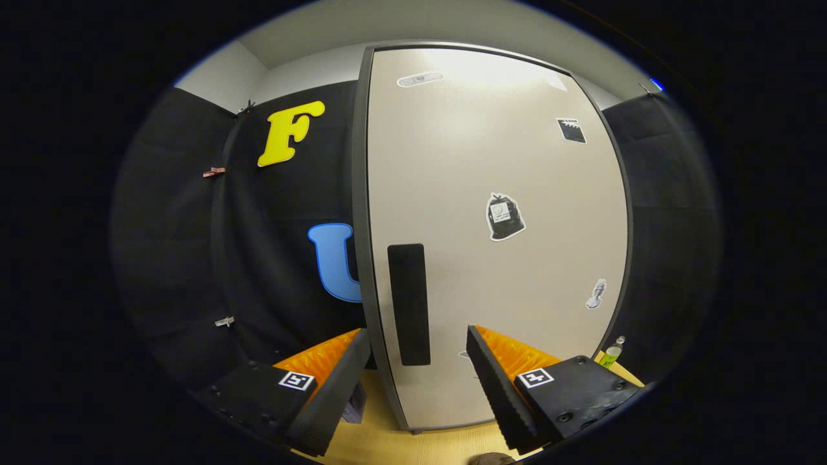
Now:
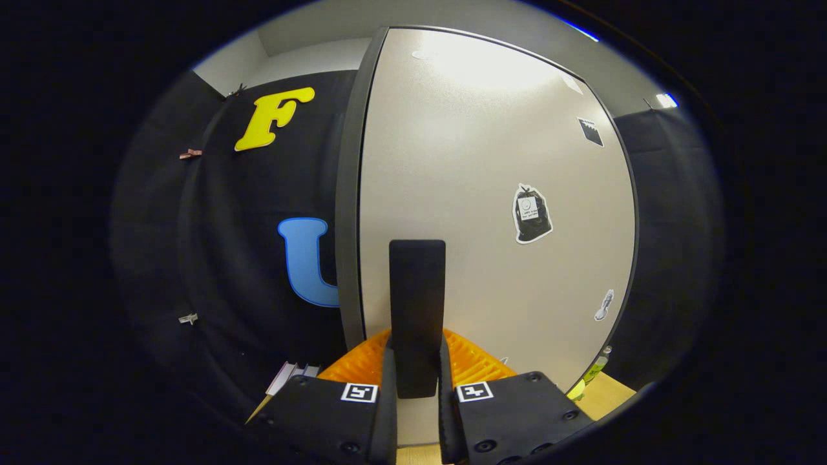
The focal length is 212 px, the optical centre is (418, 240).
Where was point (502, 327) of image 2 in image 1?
[490, 311]
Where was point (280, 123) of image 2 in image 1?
[297, 137]
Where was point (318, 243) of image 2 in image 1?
[345, 245]
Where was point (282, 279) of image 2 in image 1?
[314, 280]
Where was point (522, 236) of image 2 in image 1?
[495, 235]
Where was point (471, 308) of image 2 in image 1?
[461, 295]
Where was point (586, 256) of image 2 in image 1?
[569, 250]
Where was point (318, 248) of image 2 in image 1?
[346, 250]
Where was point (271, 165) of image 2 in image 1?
[293, 177]
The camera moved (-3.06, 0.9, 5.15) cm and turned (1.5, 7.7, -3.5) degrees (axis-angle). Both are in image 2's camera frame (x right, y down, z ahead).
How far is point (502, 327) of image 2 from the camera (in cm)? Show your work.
In image 1: (490, 311)
Lens distortion: too large to triangulate
Estimated depth ≈ 16.1 cm
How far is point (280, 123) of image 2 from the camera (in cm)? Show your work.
In image 1: (297, 137)
Lens distortion: too large to triangulate
Estimated depth ≈ 48.1 cm
